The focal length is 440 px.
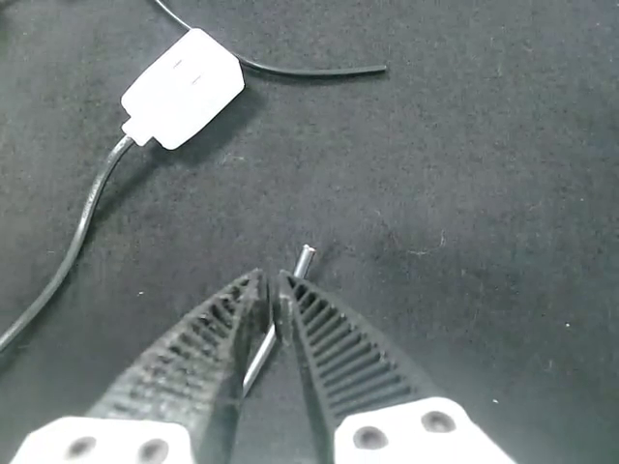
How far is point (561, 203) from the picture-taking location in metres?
0.185

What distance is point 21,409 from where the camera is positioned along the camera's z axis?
18.2 centimetres

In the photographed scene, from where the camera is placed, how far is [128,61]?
0.216 m

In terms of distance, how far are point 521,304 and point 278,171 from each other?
0.115 meters

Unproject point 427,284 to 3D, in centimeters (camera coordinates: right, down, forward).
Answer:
(5.1, 2.4, 18.2)

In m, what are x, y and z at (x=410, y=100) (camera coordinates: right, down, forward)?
(0.049, -0.057, 0.201)

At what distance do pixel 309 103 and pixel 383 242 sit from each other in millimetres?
73

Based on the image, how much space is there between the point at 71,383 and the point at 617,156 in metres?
0.249

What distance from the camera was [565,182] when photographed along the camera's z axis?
7.36 inches

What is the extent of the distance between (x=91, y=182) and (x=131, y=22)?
3.32 inches

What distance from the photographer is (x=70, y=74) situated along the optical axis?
0.710 feet

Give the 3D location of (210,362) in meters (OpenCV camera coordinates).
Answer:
(-0.020, 0.029, 0.094)

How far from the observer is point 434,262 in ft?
0.602

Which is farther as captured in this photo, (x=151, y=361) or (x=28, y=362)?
(x=28, y=362)

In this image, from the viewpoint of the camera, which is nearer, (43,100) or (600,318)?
(600,318)

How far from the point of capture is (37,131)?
211mm

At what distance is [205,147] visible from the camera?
20.3cm

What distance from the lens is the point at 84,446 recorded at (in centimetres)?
7.3

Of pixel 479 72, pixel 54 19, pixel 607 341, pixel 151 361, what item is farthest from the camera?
pixel 54 19

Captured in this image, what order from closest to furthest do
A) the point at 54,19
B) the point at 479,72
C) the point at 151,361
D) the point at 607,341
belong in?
the point at 151,361 < the point at 607,341 < the point at 479,72 < the point at 54,19

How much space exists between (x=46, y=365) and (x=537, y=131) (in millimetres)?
233

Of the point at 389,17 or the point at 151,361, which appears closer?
the point at 151,361

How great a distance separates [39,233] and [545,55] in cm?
24.3
